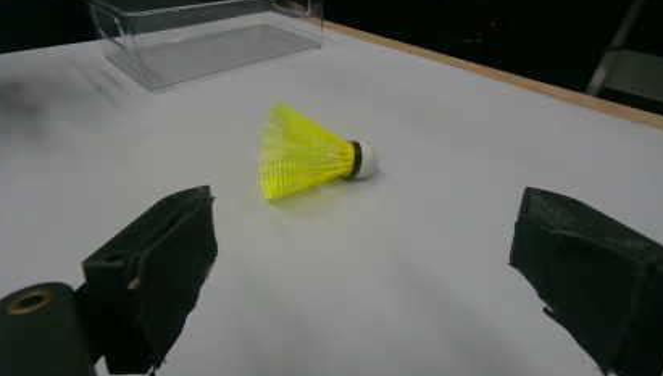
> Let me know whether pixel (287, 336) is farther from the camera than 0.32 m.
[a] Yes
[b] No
b
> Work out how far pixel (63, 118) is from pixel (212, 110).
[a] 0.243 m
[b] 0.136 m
b
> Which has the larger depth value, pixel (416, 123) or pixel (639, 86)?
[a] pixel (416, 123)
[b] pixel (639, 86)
b
